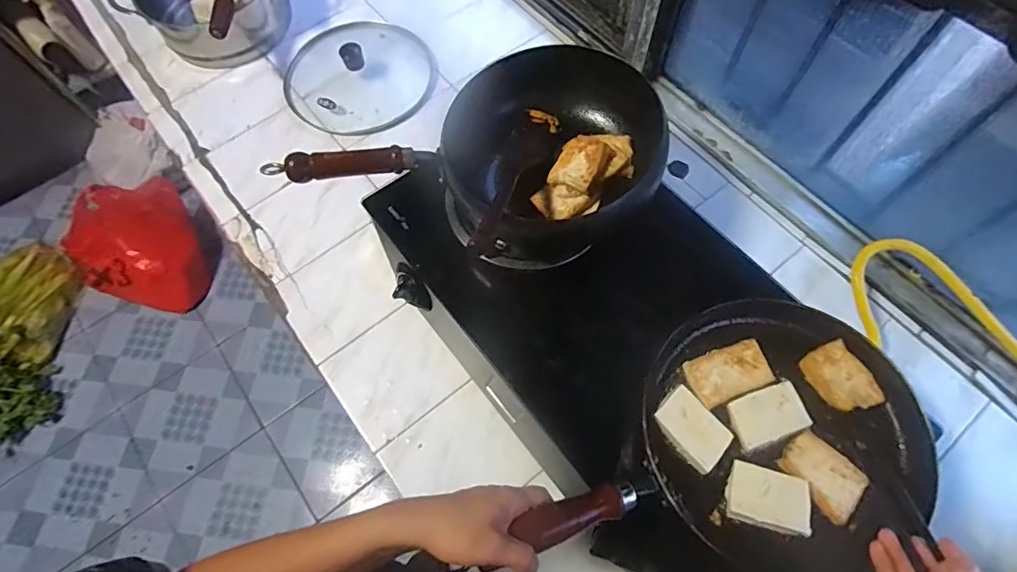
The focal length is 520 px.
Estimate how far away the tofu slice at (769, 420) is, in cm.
56.0
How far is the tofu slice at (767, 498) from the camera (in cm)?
52.2
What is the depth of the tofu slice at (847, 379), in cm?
57.1
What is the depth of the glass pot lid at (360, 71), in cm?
89.0
